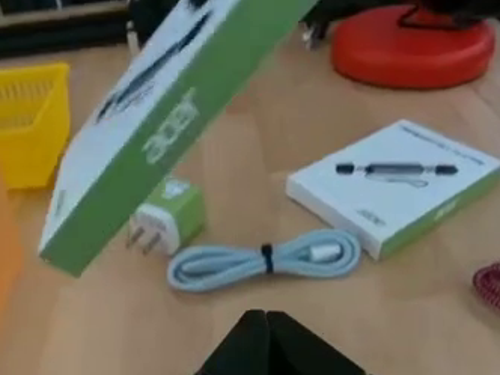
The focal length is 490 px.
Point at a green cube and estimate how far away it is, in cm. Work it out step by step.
Position in the image: (170, 213)
Edges: (141, 249), (197, 188)
Size in pixels = √((197 − 141)² + (249 − 188)²) = 83 px
Physical size ≈ 5.3 cm
Distance = focal length × physical size / size in pixels = 490 × 5.3 / 83 = 31.3 cm
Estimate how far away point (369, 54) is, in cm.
43.2
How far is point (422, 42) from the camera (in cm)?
43.0
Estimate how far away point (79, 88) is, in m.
0.507
